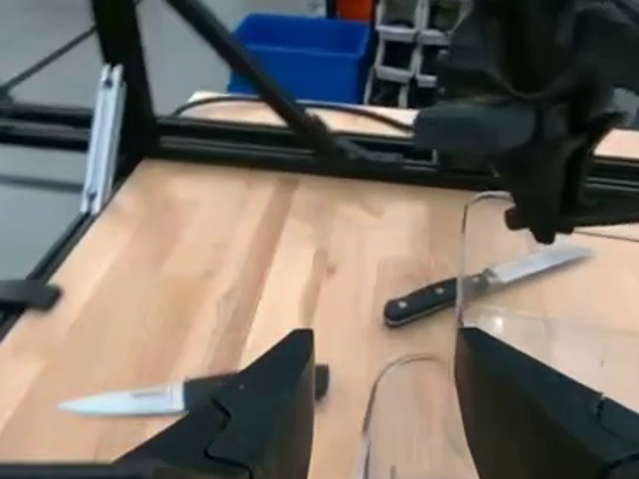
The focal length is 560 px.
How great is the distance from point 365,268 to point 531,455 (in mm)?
431

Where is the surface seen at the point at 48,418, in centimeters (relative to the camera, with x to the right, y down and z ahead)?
(-18.6, 12.3, 37.4)

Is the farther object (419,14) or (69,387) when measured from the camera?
(419,14)

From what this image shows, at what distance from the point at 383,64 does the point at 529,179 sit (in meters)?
2.044

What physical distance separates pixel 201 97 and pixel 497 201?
1.375ft

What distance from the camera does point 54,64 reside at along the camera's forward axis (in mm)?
2924

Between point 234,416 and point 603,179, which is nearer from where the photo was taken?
point 234,416

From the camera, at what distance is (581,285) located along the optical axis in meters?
0.485

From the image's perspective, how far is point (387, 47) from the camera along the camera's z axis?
7.285 ft

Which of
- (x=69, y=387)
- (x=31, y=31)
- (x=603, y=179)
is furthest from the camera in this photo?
(x=31, y=31)

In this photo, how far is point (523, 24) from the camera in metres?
0.294

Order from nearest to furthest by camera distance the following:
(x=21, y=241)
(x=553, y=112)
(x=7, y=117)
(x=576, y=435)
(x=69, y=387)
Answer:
(x=576, y=435), (x=553, y=112), (x=69, y=387), (x=7, y=117), (x=21, y=241)

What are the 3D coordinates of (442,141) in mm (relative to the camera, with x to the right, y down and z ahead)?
(65, -51, 289)

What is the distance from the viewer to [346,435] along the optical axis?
1.205 ft

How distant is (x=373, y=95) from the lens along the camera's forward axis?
2.270 meters

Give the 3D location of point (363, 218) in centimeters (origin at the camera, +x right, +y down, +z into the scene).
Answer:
(4.5, -2.1, 56.0)

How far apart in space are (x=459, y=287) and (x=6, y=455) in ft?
1.183

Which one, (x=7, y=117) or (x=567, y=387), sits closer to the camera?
(x=567, y=387)

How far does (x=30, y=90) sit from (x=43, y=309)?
2679 mm

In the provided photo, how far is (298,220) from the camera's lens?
55.6 cm

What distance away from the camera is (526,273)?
1.611 feet

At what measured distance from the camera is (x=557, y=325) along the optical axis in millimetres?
446

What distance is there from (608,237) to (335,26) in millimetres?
2050
